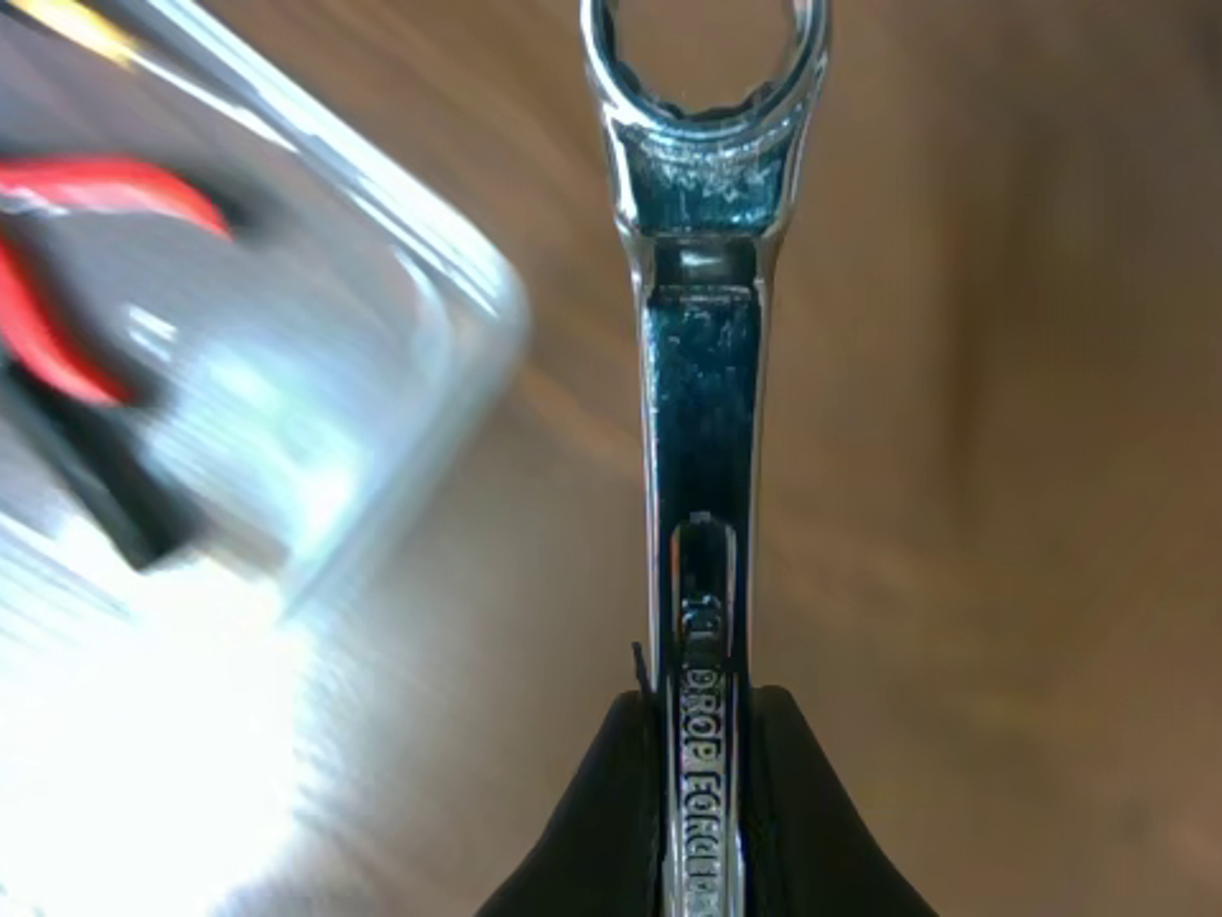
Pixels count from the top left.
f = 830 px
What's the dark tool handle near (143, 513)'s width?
1.0 inches or so.
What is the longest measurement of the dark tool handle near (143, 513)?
It comes to about 3.0 inches.
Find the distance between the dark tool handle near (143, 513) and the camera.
It's 10.8 inches away.
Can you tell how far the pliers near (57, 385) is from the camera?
Somewhere near 10.4 inches.
